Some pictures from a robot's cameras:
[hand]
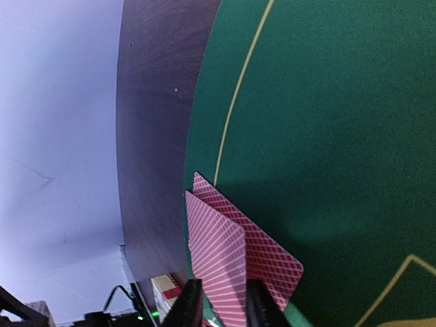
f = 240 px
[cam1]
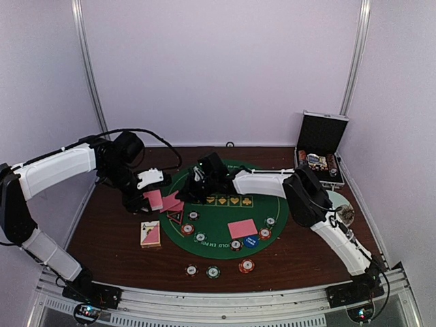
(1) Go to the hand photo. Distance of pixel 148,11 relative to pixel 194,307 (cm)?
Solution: About 26 cm
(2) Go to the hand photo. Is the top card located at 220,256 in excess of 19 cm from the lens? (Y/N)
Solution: N
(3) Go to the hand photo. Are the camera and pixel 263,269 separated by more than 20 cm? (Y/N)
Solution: N
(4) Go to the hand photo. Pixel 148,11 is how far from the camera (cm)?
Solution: About 22 cm
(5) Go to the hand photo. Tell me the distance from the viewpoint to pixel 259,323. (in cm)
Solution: About 7 cm
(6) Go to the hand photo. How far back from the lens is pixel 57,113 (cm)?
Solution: About 39 cm
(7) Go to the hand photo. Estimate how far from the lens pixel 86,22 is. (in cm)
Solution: About 35 cm
